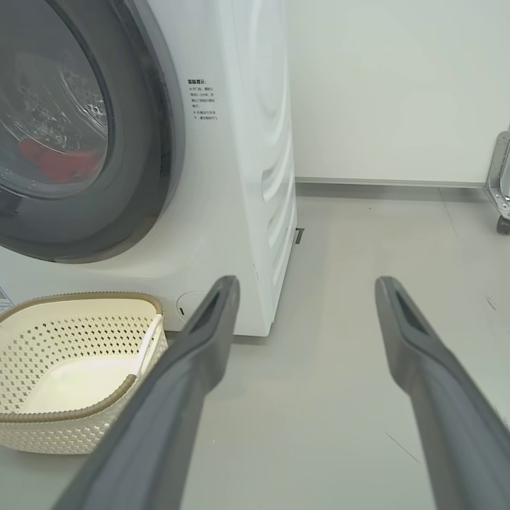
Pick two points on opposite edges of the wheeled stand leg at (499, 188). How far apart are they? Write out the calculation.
Physical size ≈ 25.3 cm
Opposite edges: (495, 144), (504, 234)
Size in pixels = √((504 - 495)² + (234 - 144)²) = 90 px
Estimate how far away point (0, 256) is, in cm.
59.8
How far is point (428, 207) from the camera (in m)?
1.057
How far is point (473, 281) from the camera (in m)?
0.775
